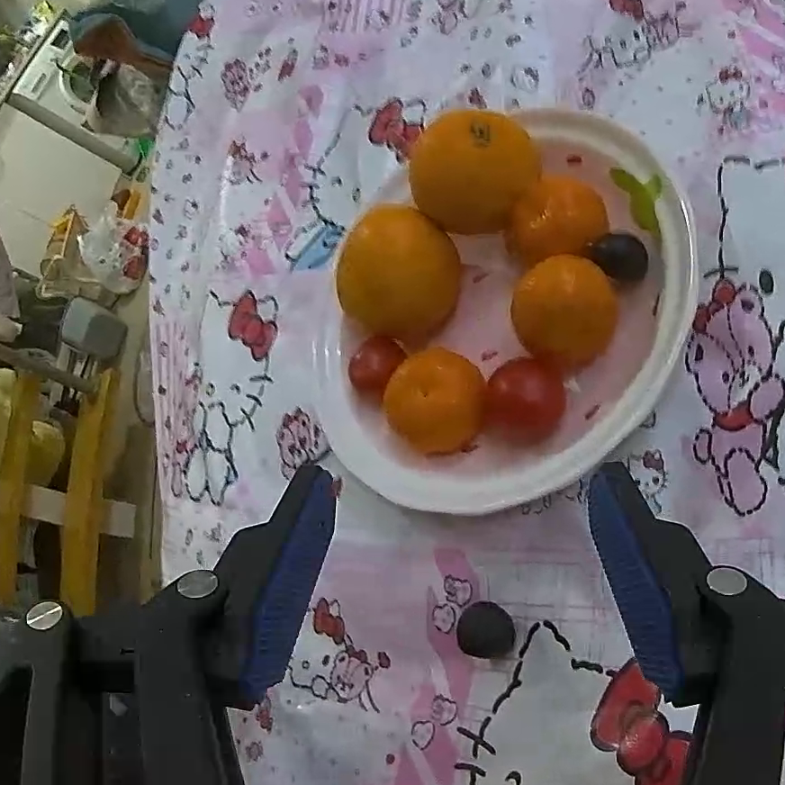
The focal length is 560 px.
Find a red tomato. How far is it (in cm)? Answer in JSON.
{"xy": [526, 396], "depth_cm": 20.9}
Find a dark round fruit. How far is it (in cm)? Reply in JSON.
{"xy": [620, 254], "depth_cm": 21.1}
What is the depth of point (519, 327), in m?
0.215
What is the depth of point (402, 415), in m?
0.231
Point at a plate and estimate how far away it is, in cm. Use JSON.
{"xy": [616, 392], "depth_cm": 20.4}
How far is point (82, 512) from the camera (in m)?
1.173
